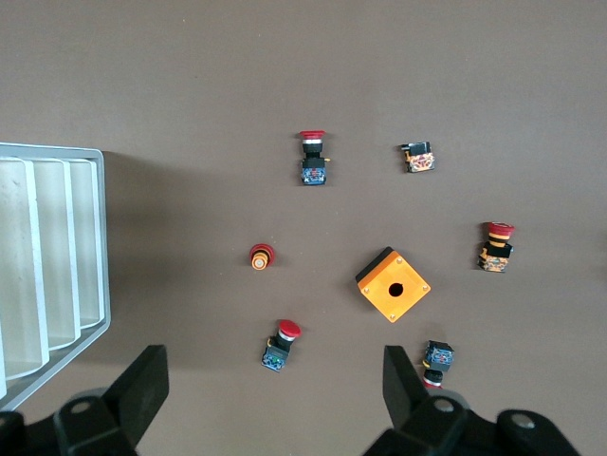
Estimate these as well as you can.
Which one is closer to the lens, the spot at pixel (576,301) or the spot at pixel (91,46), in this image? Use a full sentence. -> Between the spot at pixel (576,301) and the spot at pixel (91,46), the one more in the foreground is the spot at pixel (91,46).
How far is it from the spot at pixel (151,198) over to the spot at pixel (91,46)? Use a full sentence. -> The straight-line distance between the spot at pixel (151,198) and the spot at pixel (91,46) is 22.8 centimetres.
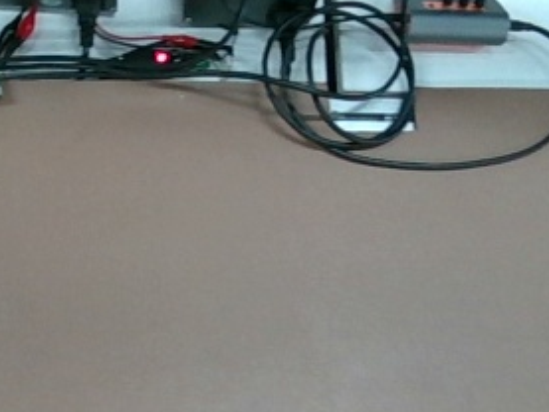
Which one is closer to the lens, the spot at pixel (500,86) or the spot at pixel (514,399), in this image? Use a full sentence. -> Between the spot at pixel (500,86) and the spot at pixel (514,399), the one more in the foreground is the spot at pixel (514,399).
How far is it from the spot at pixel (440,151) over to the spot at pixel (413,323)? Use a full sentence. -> The straight-line distance between the spot at pixel (440,151) and the spot at pixel (413,323) is 16.3 centimetres.
